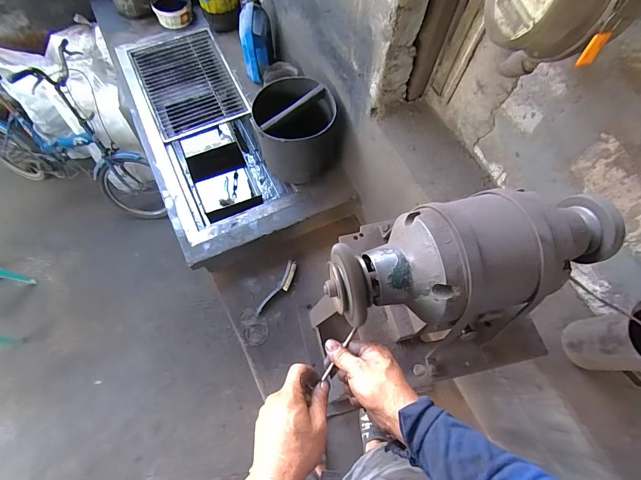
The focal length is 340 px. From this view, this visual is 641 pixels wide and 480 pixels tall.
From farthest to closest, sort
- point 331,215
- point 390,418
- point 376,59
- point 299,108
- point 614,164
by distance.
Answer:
point 331,215 > point 299,108 > point 376,59 > point 614,164 > point 390,418

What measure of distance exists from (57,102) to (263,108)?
1295 millimetres

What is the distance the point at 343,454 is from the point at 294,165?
1106mm

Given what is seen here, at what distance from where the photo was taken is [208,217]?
1.541 m

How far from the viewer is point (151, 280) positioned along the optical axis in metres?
2.182

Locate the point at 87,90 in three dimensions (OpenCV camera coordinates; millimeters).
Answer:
(-1246, -797, 1785)

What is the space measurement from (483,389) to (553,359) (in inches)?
14.27

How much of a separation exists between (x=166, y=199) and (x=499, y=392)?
1385 millimetres

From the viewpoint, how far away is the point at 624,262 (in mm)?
768

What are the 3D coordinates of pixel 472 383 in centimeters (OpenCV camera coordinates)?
(53.2, 51.1, 120.7)

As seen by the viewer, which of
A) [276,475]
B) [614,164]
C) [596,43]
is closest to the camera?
[276,475]

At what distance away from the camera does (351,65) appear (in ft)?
3.674

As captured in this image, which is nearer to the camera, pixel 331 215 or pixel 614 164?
pixel 614 164

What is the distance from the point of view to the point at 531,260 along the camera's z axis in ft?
1.387

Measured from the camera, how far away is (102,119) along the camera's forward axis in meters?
1.903

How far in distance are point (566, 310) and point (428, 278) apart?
2.138ft

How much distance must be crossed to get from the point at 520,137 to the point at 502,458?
2.585 ft

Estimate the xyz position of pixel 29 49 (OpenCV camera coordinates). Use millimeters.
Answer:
(-1786, -1161, 2040)

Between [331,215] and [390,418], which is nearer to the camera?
[390,418]

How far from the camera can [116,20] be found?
180.4 centimetres

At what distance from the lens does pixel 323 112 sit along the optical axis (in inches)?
53.75

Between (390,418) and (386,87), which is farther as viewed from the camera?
(386,87)

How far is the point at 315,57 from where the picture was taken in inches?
53.08
